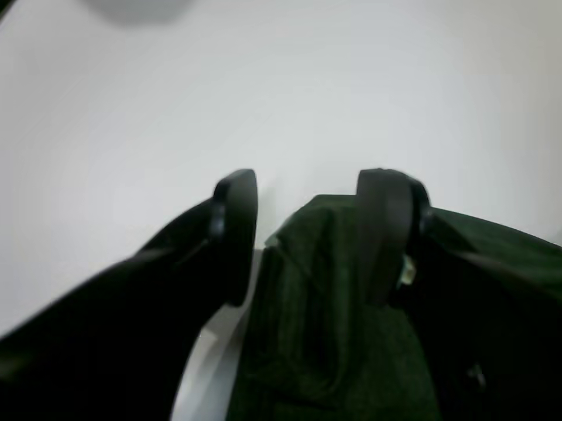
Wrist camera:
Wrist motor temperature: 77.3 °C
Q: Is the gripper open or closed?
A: The gripper is open, with a gap between its two fingers.
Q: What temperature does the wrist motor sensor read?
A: The wrist motor sensor reads 77.3 °C.
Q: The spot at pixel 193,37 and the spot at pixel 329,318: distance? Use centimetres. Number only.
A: 19
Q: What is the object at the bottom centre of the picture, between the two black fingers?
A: It is a piece of dark green fabric.
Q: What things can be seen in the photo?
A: A dark green cloth, a plain white surface and two black gripper fingers are in view.
